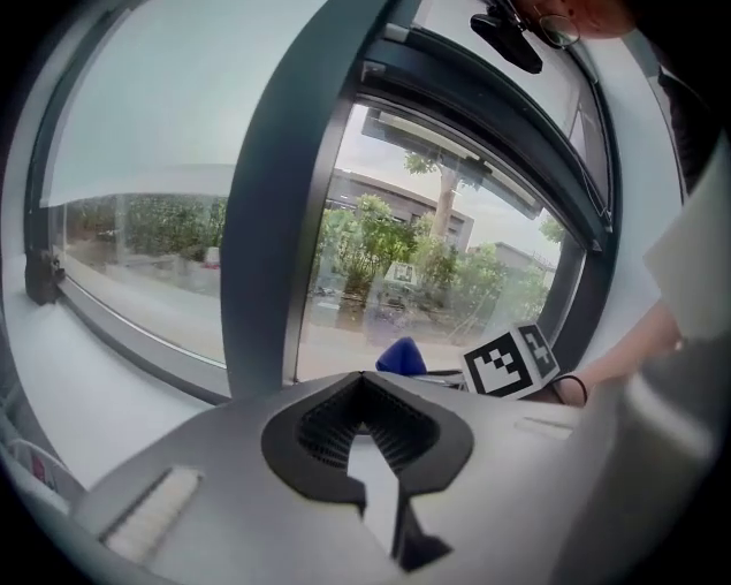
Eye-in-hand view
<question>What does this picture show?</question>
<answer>It is a fisheye view from a gripper facing a dark-framed window, with a person partly in view at the right holding something with a black-and-white patterned cube.</answer>
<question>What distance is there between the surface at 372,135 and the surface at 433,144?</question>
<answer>12.4 cm</answer>
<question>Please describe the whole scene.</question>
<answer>A grey gripper with black ribbed fingers points towards a large window with dark frames and a white sill. Outside there are green bushes, a tree and a low building under a pale sky. On the right, part of a person wearing glasses can be seen, with an arm reaching towards a cube with black-and-white markers and something blue beside it.</answer>
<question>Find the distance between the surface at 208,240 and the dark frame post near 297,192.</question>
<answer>27.4 cm</answer>
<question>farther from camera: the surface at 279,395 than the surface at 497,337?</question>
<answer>No</answer>
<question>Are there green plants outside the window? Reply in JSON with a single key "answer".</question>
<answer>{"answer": "yes"}</answer>
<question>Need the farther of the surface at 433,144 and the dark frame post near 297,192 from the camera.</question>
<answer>The surface at 433,144</answer>
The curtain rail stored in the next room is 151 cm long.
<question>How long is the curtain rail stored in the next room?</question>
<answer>The curtain rail is 151 cm long.</answer>
